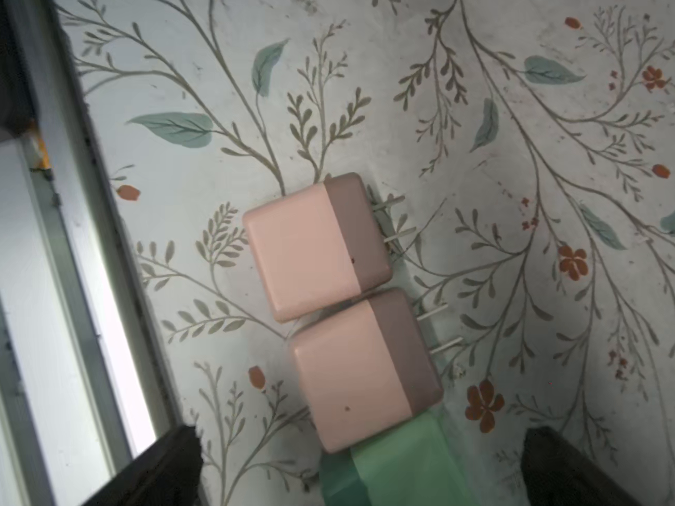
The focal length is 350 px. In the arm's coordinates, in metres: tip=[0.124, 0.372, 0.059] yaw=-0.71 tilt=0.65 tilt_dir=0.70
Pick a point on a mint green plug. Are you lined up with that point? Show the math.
Mint green plug: pixel (401, 484)
Going straight down, the gripper lands at: (362, 416)
Gap right in the image ≈ 0.014 m
Gap up in the image ≈ -0.021 m
Image right, in the arm's axes = (cos(yaw), sin(yaw)) = (cos(-0.71), sin(-0.71)) = (0.758, -0.652)
Image up, in the arm's axes = (-sin(yaw), cos(yaw)) = (0.652, 0.758)
Move = gap right × image right + gap up × image up = 0.014 × (0.758, -0.652) + (-0.021) × (0.652, 0.758) = (-0.003, -0.025) m
Goal = tip + move = (0.124, 0.372) + (-0.003, -0.025) = (0.121, 0.347) m
Distance to move = √((-0.003)² + (-0.025)²) = 0.025 m
Lined up (within 0.02 m)? 0.025 ≥ 0.02, so no
